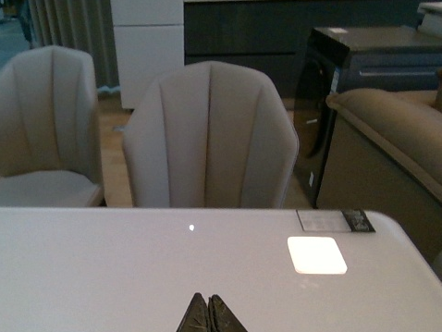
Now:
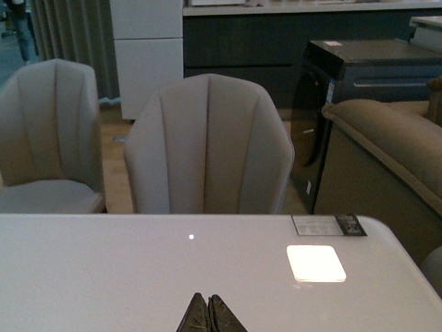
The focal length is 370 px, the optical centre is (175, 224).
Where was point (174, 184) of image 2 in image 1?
[174, 176]
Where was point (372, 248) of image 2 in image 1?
[380, 245]
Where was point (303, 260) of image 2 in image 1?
[308, 256]
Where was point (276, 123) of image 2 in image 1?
[280, 113]
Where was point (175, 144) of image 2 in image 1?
[175, 135]
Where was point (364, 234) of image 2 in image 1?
[373, 230]
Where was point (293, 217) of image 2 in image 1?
[298, 212]
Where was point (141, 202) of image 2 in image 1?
[141, 193]
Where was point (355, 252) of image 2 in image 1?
[363, 249]
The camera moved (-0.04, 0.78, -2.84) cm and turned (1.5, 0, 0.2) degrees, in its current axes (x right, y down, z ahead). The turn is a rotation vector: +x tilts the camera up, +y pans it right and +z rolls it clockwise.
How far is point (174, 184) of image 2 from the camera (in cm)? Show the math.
Same point in image 1: (174, 176)
Lens distortion: small
Without the rotation = (174, 176) rotated by (-1.5, 0, -0.2) degrees = (174, 186)
Parallax in y = 186 − 184 = 2 px, too small to triangulate
Depth by eye ≈ 106.5 cm
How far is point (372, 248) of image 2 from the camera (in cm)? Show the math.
Same point in image 1: (380, 245)
Lens distortion: small
Without the rotation = (380, 245) rotated by (-1.5, 0, -0.2) degrees = (380, 254)
Parallax in x = 380 − 372 = 8 px, too small to triangulate
Depth by eye ≈ 70.9 cm
